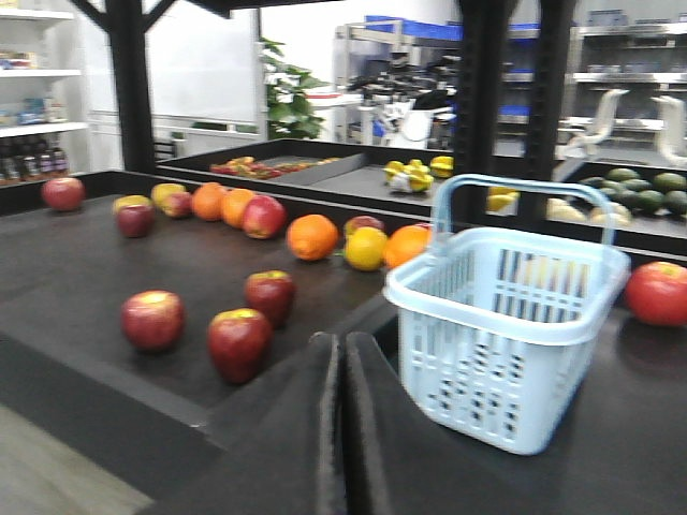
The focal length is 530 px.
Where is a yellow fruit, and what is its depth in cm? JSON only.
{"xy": [363, 251], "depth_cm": 94.9}
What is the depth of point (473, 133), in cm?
101.3
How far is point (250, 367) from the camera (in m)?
0.615
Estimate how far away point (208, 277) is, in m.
0.957
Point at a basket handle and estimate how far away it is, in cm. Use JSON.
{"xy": [593, 195], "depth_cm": 50.9}
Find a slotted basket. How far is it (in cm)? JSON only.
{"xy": [507, 322], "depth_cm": 44.8}
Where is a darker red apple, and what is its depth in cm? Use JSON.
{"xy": [239, 333], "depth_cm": 60.6}
